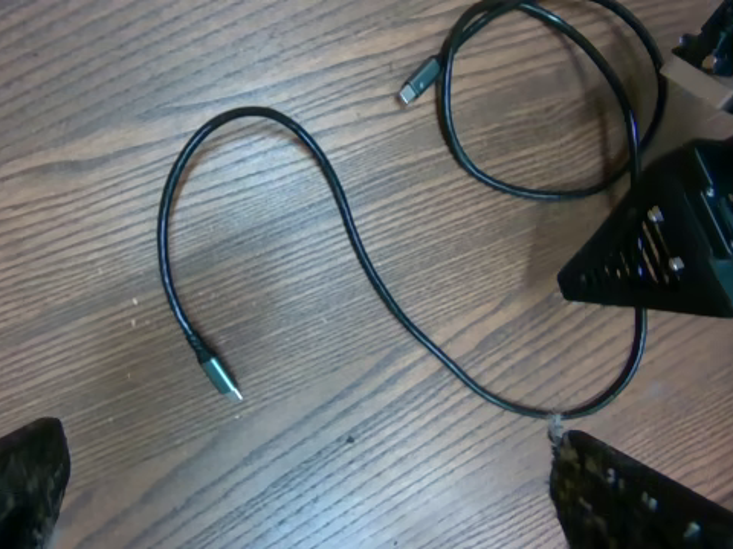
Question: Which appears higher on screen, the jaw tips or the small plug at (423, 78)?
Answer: the small plug at (423, 78)

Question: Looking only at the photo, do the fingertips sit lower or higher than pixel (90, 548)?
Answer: higher

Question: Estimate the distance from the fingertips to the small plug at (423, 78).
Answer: 8.9 in

